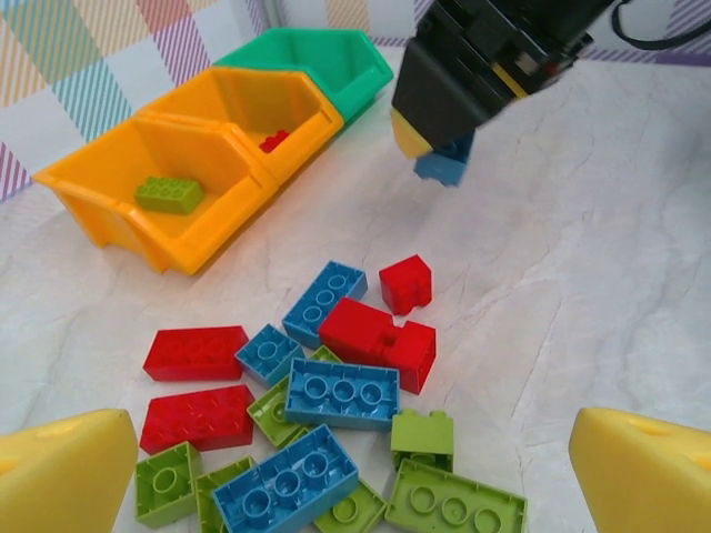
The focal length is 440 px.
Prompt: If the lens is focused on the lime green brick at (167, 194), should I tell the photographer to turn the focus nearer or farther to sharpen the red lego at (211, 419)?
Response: Nearer

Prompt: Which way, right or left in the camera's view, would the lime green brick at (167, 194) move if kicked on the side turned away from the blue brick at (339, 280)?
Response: Right

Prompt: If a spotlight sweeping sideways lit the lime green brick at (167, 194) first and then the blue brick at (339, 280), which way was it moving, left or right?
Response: Right

